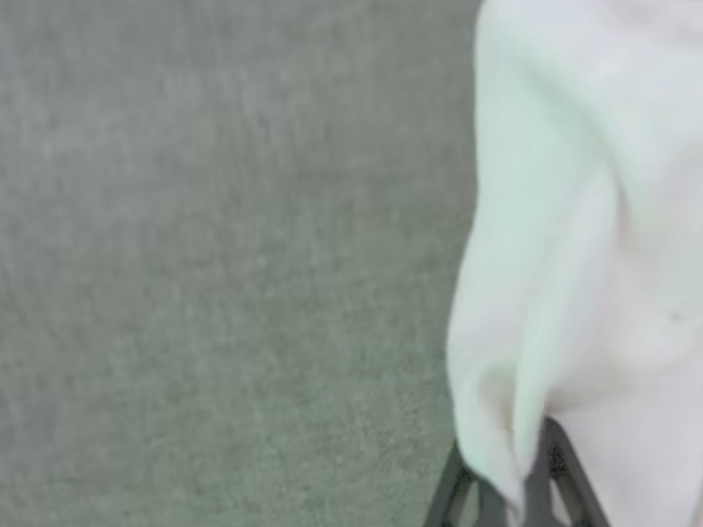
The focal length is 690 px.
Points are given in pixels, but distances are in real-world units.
The straight-line distance between the spot at pixel (276, 323) and the spot at pixel (275, 174) is 30 millimeters.
The range from the camera to the spot at pixel (313, 438) is 146 millimeters.
The spot at pixel (138, 471) appears at a camera distance of 158 millimeters.
From the lens, the spot at pixel (247, 209) is about 148 millimeters away.
From the lens, the spot at pixel (276, 323) is about 149 millimeters away.
The camera depth at the spot at pixel (400, 445) is 139 millimeters.
The segment joining the spot at pixel (400, 445) and the spot at pixel (313, 438) has a length of 19 millimeters.
